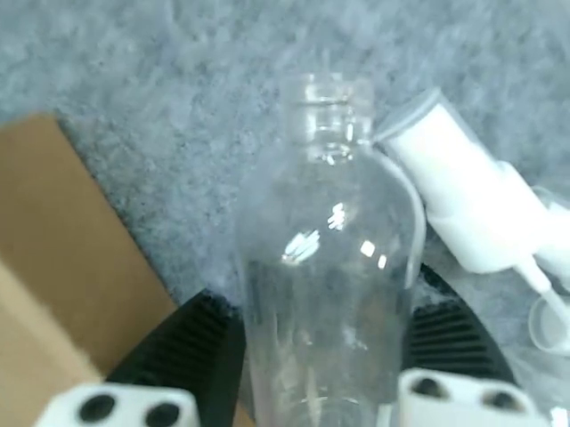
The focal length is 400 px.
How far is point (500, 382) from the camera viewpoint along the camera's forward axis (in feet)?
0.254

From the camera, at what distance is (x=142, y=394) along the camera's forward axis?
0.074m

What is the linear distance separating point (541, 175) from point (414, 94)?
1.60 inches

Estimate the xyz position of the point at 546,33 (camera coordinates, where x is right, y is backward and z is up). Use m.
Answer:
(0.057, -0.088, 0.039)

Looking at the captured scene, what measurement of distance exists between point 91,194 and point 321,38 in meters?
0.066

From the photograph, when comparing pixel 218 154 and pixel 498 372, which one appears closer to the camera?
pixel 498 372

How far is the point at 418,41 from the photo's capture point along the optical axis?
0.292ft

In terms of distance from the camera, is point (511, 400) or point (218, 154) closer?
point (511, 400)

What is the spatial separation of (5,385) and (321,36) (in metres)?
0.156

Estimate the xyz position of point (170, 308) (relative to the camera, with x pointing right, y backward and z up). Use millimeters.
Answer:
(-34, -120, -29)

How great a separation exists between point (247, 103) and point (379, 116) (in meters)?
0.032

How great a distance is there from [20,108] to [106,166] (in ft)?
0.077

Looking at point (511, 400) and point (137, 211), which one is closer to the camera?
point (511, 400)

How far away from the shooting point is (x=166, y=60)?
0.092 meters

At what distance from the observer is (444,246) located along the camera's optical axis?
0.371ft

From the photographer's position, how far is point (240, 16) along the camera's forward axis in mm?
87

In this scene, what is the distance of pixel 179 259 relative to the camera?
0.117 meters

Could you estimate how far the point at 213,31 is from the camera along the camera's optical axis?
89mm

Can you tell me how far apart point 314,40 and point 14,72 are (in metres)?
0.070

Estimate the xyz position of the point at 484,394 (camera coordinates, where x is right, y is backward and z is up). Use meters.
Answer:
(0.036, -0.073, -0.033)

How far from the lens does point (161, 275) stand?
12.0cm
